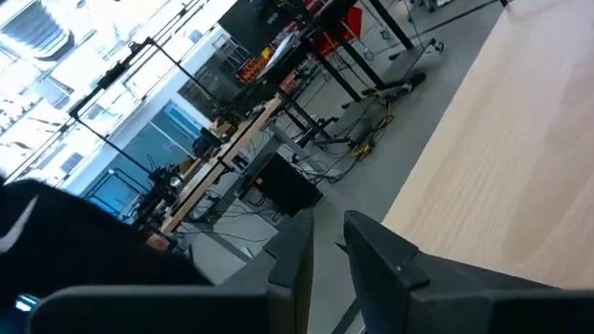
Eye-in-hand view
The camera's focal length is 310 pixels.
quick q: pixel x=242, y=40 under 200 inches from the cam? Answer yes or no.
Yes
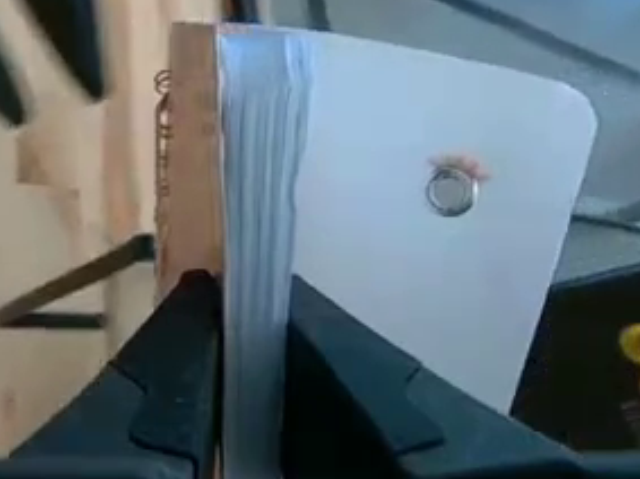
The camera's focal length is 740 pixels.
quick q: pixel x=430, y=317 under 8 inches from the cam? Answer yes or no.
Yes
